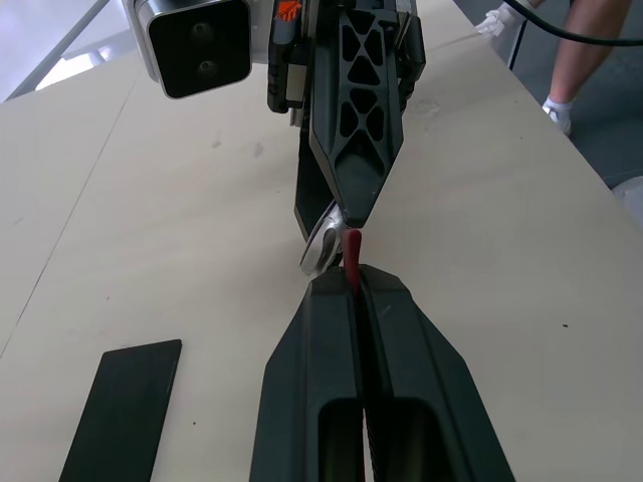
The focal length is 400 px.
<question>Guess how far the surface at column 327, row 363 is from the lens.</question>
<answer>About 6.3 centimeters.</answer>
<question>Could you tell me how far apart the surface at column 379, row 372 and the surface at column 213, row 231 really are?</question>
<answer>The distance is about 24.9 centimeters.</answer>
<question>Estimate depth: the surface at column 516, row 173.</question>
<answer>23.8 centimeters, roughly.</answer>
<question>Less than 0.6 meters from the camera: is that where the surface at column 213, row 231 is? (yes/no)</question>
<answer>yes</answer>
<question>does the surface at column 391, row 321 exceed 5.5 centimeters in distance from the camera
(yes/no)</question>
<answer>yes</answer>
